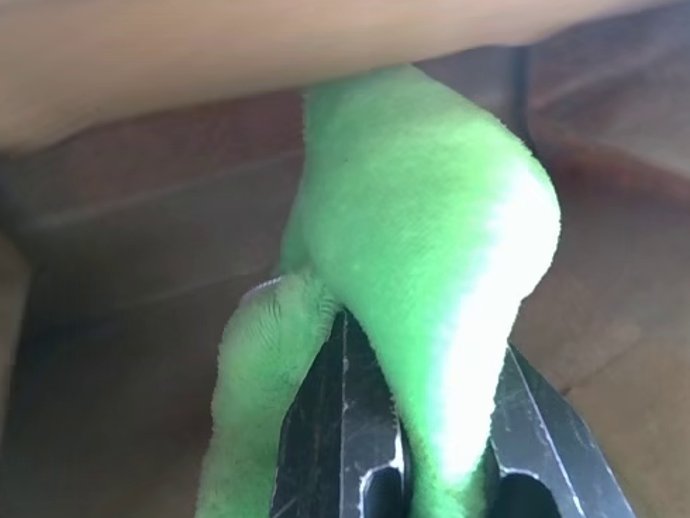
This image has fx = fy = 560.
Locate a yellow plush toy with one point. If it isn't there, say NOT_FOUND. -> NOT_FOUND
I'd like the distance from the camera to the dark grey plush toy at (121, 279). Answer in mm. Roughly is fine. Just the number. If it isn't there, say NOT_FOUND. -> NOT_FOUND
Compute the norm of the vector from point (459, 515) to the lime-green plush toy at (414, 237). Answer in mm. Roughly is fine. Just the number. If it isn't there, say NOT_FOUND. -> 32
